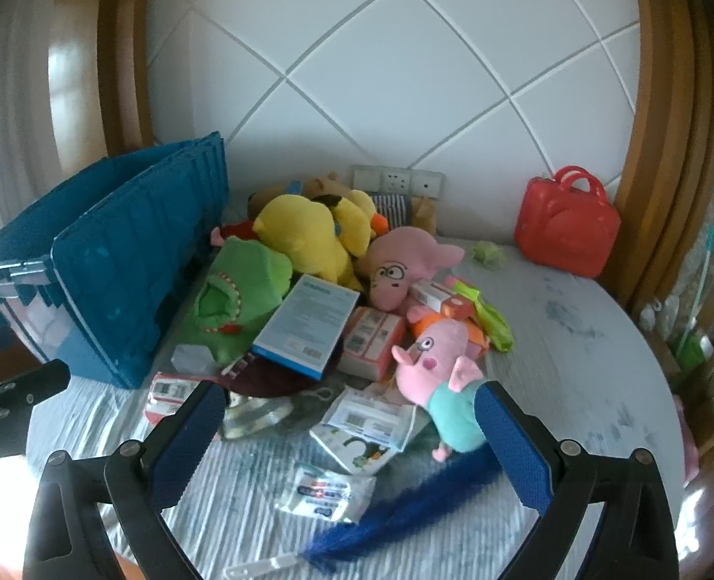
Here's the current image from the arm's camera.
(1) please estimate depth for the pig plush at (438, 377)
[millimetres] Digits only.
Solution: 375
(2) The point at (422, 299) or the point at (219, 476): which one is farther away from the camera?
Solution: point at (422, 299)
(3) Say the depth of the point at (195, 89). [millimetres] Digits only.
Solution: 633
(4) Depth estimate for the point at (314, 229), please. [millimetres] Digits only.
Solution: 451
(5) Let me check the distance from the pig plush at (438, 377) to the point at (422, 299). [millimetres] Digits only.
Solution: 155
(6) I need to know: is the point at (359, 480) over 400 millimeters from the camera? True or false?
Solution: False
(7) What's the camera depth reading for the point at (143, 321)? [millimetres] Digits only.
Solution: 364
